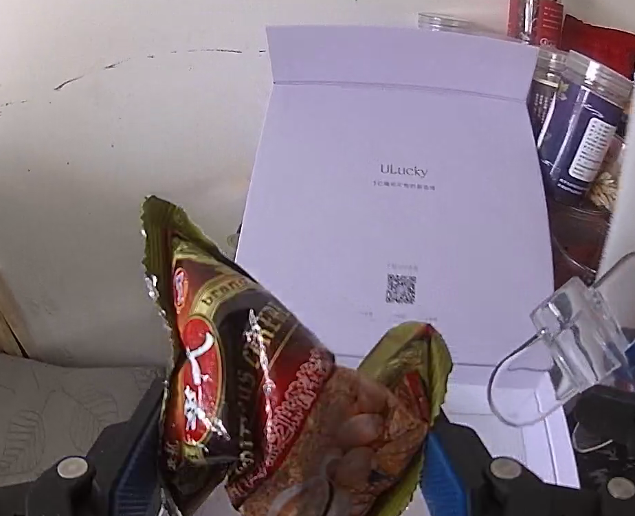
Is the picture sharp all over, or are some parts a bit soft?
It's a little soft and grainy, with the small print hard to read.
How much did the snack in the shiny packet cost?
Can't tell from the photo.
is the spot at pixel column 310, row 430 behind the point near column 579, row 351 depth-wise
no
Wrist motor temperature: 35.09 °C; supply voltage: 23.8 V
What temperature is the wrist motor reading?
35.09 °C
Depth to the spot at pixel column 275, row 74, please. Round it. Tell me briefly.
Close to 34 centimeters.
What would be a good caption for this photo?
A robot gripper holds a shiny snack packet in front of an open white box.
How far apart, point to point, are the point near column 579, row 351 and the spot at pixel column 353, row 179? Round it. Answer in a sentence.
I get 21 centimeters.
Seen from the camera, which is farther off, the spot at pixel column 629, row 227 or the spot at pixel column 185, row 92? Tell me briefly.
The spot at pixel column 185, row 92, by depth.
